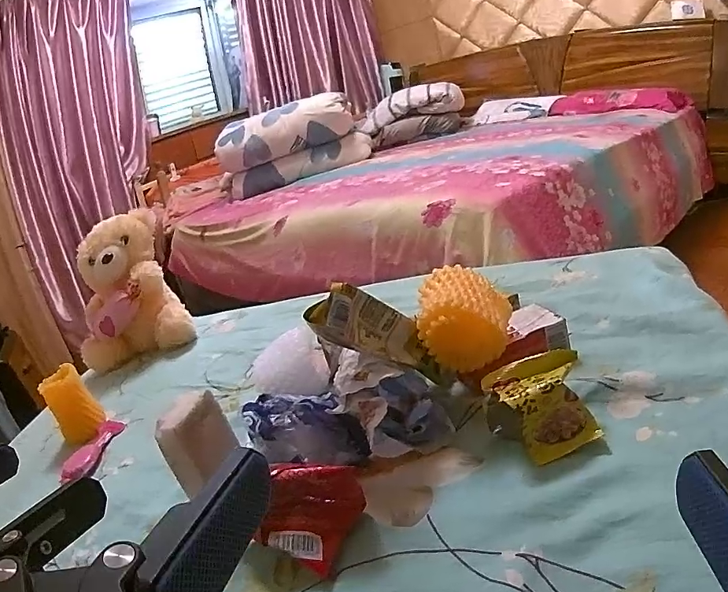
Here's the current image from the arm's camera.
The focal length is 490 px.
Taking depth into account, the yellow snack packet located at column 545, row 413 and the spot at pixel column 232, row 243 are forty-nine inches apart.
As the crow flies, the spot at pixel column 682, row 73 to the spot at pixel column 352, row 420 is eighty-nine inches.
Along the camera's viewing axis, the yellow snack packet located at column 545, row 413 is nine inches out.
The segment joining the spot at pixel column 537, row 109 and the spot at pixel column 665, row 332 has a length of eighty-three inches.
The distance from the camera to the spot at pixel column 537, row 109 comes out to eighty-two inches.
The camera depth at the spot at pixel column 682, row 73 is sixty-six inches.
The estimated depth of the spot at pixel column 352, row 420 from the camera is ten inches.
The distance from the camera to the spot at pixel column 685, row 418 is nine inches.
